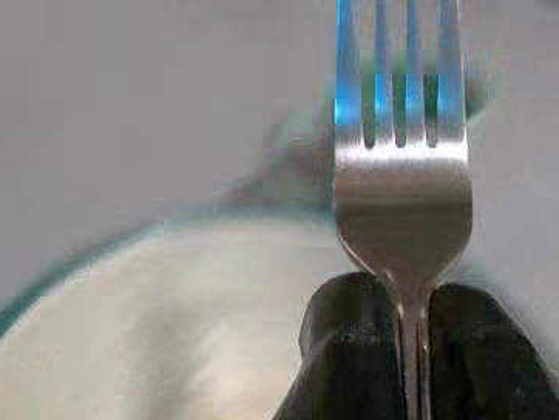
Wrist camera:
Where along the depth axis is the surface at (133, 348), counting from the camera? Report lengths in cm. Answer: 21.5 cm.
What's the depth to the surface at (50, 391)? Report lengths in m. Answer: 0.191 m.
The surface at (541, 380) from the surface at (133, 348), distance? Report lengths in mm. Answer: 171 mm.
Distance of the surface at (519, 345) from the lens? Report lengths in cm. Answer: 7.0 cm.
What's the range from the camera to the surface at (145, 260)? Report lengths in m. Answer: 0.211 m.
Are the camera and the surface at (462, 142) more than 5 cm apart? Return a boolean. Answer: True
